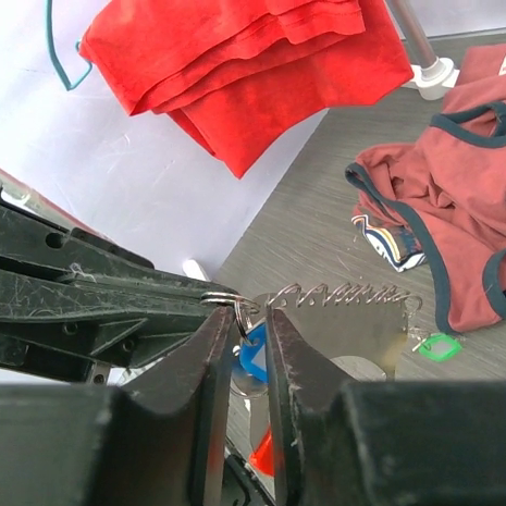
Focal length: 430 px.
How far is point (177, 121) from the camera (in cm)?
60.8
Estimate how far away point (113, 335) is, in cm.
19.1
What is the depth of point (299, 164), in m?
0.79
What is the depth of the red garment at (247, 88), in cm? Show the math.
Real size ≈ 34.0 cm
Endpoints: (112, 88), (393, 88)
Apparent size = 393 - 112 = 281 px
Distance = focal length × real size / apparent size = 430 × 34.0 / 281 = 52.0 cm
